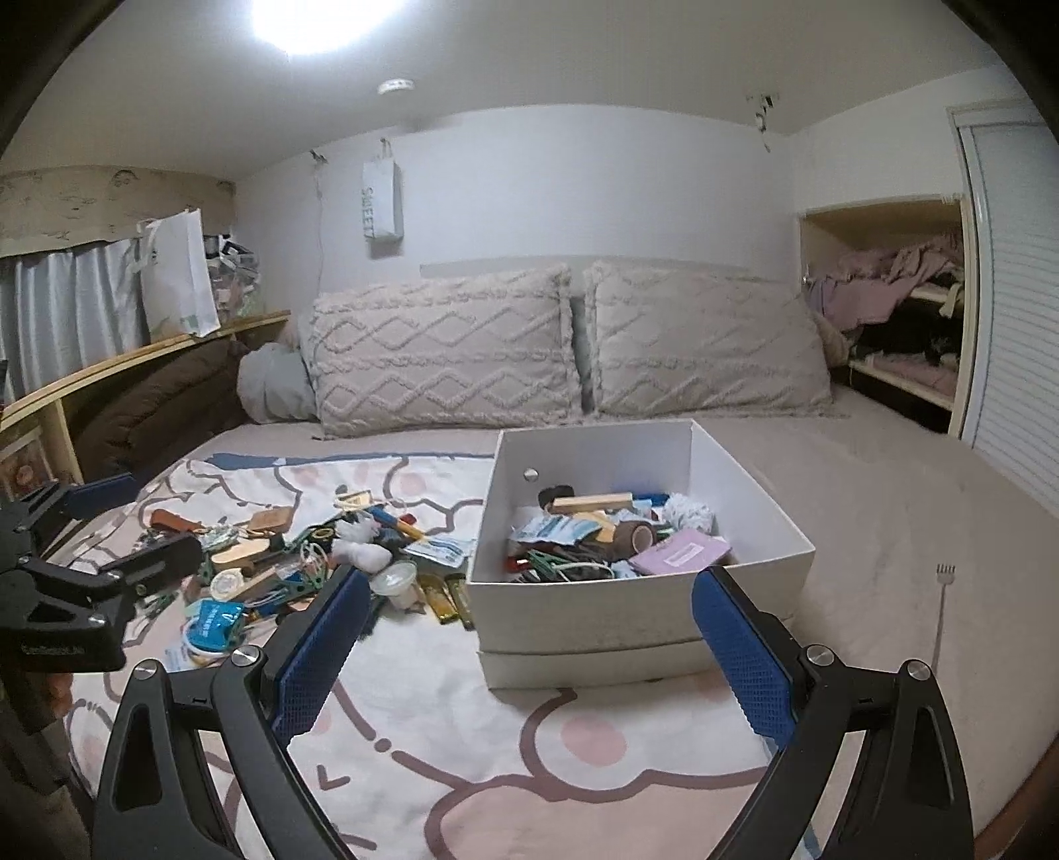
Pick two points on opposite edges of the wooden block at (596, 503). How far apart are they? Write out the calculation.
Real span: about 10.1 cm
Edge pixels: (550, 507), (632, 501)
Apparent span = sqrt((632 - 550)^2 + (507 - 501)^2) = 82 px
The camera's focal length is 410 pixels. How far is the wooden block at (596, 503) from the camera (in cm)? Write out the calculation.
Distance = focal length * real span / apparent span = 410 * 10.1 / 82 = 50.5 cm
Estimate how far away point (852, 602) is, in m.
0.323
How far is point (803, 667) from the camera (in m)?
0.062
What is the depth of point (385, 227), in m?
1.108
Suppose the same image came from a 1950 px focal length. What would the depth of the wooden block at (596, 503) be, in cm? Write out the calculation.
Distance = focal length * real span / apparent span = 1950 * 10.1 / 82 = 240.2 cm
